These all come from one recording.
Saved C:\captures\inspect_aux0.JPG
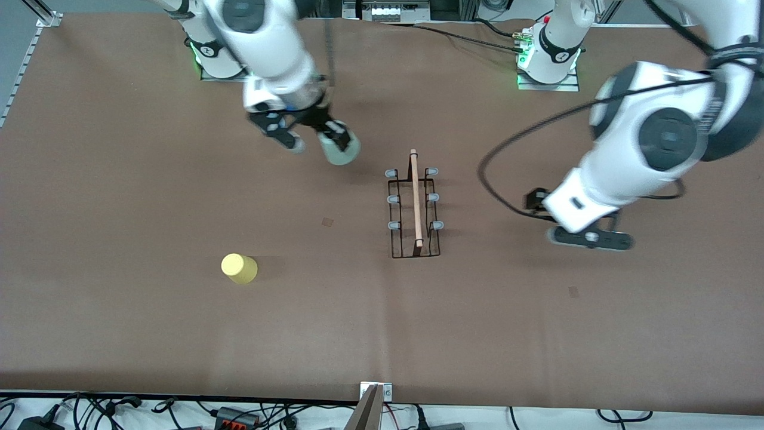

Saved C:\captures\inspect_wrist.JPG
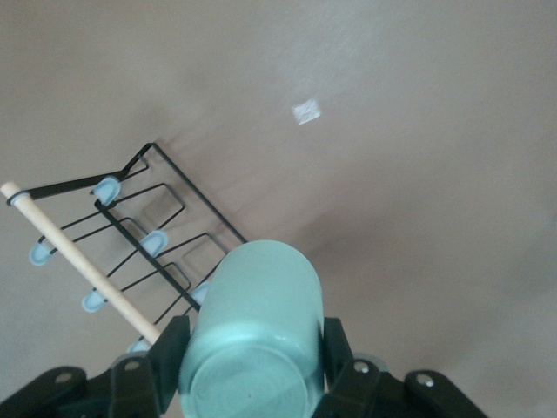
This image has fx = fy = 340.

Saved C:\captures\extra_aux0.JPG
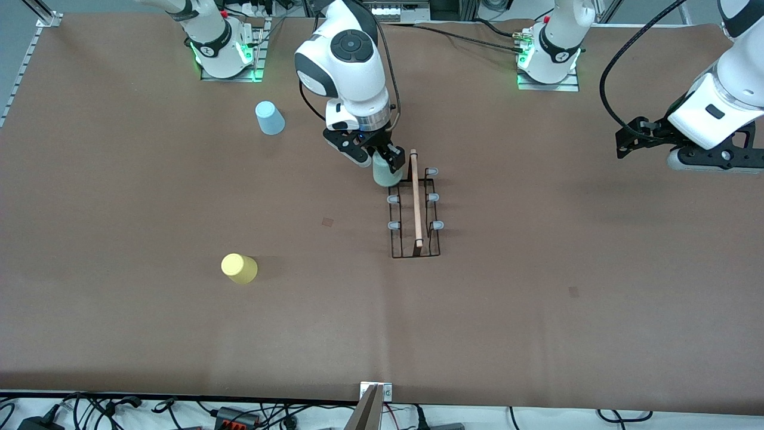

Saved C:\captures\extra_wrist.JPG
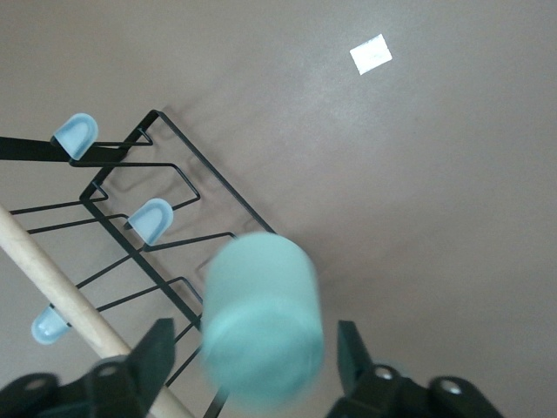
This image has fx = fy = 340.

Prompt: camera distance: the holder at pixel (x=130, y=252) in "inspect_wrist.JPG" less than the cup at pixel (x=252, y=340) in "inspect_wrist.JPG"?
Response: No.

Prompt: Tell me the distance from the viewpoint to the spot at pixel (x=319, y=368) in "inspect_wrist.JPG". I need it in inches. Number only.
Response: 5

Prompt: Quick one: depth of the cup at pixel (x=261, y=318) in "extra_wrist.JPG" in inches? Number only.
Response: 6

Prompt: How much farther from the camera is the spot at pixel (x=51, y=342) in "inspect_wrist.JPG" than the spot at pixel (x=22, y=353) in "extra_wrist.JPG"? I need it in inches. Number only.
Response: 6

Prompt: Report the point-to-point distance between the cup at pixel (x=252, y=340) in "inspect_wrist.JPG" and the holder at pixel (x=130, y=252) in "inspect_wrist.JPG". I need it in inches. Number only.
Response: 17

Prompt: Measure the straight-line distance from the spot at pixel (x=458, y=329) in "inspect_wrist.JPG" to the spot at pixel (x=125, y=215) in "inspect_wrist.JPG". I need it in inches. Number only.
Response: 19

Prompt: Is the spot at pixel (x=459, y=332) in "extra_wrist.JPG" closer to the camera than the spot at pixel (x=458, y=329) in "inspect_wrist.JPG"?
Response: Yes.

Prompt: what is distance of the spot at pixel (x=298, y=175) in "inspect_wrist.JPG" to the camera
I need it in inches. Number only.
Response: 17

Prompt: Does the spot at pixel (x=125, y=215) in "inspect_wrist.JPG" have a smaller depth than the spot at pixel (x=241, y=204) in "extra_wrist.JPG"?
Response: No.

